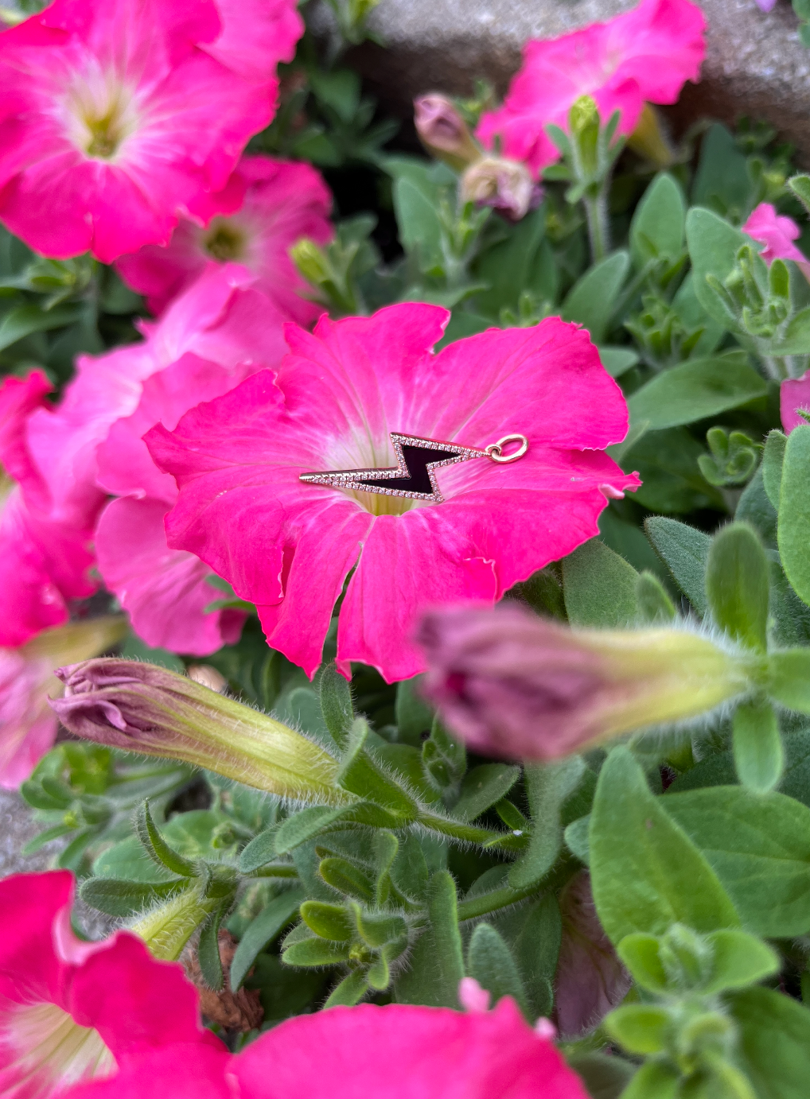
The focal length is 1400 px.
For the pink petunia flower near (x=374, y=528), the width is 7.5 cm.
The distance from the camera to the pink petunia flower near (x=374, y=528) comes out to 22.0 cm.
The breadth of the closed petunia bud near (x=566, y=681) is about 1.4 cm.
